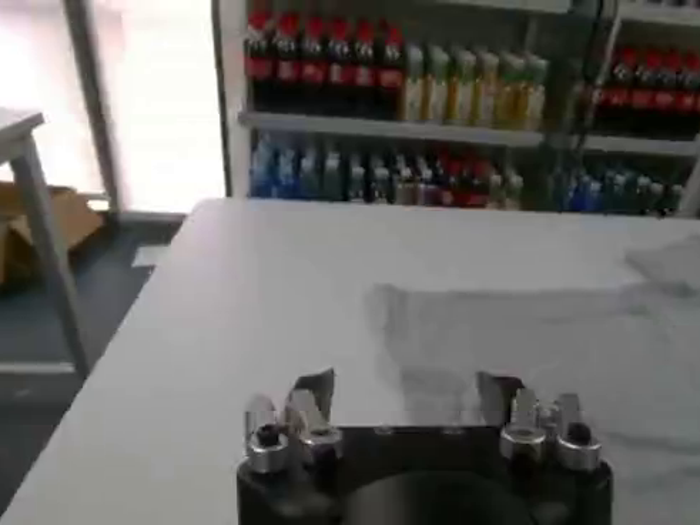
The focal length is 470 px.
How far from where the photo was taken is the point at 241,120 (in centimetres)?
133.3

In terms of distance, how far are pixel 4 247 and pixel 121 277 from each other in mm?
366

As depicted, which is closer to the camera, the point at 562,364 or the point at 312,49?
the point at 562,364

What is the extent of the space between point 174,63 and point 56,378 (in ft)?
3.927

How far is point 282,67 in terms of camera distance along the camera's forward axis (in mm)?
1279

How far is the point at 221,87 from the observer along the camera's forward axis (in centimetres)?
120.1

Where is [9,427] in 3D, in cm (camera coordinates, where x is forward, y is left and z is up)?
(124.0, 86.3, -41.9)

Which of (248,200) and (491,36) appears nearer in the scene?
(248,200)

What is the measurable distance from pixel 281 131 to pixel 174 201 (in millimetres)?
798

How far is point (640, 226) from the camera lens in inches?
26.31

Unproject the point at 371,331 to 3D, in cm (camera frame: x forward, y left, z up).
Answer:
(42.8, -2.0, -6.3)

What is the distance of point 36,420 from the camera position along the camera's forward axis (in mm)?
1259

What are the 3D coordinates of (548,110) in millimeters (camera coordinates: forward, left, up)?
(1354, -585, 448)

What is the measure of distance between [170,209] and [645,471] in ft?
6.915

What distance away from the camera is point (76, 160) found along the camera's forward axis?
79.76 inches

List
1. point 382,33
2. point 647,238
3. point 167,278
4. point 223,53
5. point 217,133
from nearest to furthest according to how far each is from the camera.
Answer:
point 167,278, point 647,238, point 223,53, point 382,33, point 217,133

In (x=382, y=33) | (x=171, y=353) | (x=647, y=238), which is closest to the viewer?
(x=171, y=353)

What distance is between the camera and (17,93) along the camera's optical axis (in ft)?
6.227

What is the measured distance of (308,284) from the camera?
0.492 metres

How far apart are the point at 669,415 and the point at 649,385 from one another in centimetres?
3.4

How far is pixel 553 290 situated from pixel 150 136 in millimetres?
1871

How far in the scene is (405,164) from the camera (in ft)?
4.915
